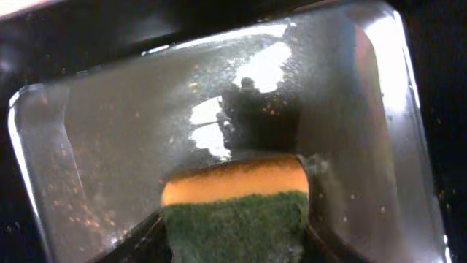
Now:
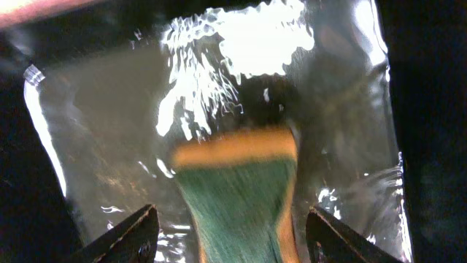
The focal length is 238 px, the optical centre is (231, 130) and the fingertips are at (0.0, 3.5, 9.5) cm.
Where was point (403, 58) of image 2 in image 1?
[436, 83]
